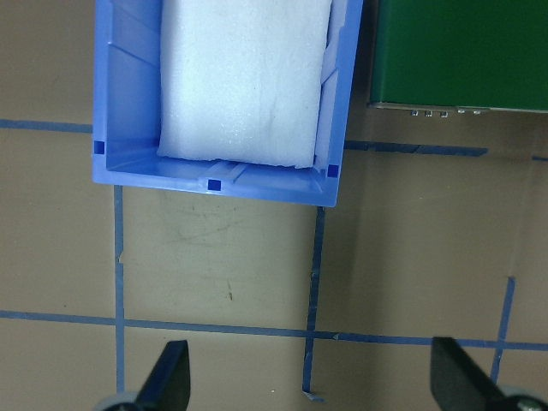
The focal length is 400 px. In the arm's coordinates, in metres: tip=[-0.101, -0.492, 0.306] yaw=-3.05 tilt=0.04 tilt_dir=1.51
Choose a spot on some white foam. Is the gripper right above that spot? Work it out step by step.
White foam: pixel (242, 60)
Going straight down, the gripper lands at: (290, 216)
Gap right in the image ≈ -0.047 m
Gap up in the image ≈ 0.169 m
Image right, in the arm's axes = (cos(yaw), sin(yaw)) = (cos(-3.05), sin(-3.05)) = (-0.996, -0.091)
Image up, in the arm's axes = (-sin(yaw), cos(yaw)) = (0.091, -0.996)
Move = gap right × image right + gap up × image up = -0.047 × (-0.996, -0.091) + 0.169 × (0.091, -0.996) = (0.062, -0.164) m
Goal = tip + move = (-0.101, -0.492) + (0.062, -0.164) = (-0.039, -0.656) m
Distance to move = √(0.062² + (-0.164)²) = 0.175 m
Lined up (within 0.02 m)? 0.175 ≥ 0.02, so no
